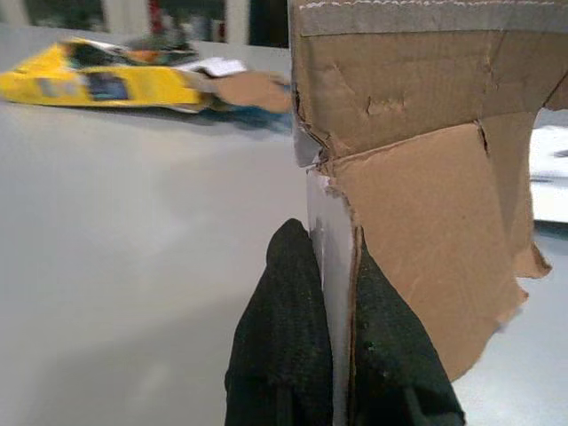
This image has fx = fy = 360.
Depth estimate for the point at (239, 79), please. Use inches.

13.3 in

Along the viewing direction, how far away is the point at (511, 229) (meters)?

0.195 m

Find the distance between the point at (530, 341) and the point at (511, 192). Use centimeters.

7.6 cm

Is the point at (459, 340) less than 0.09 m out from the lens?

no

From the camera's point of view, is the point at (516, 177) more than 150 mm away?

yes

